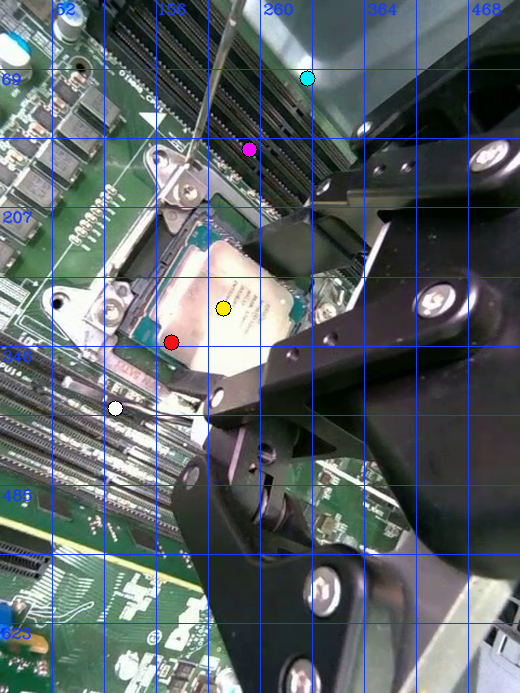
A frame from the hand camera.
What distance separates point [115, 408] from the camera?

137 millimetres

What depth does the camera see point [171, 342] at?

136 millimetres

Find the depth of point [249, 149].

154 millimetres

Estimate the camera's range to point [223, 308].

146 millimetres

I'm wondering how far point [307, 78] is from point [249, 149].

39 millimetres

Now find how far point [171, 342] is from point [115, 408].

28 millimetres

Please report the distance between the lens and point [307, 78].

163 millimetres

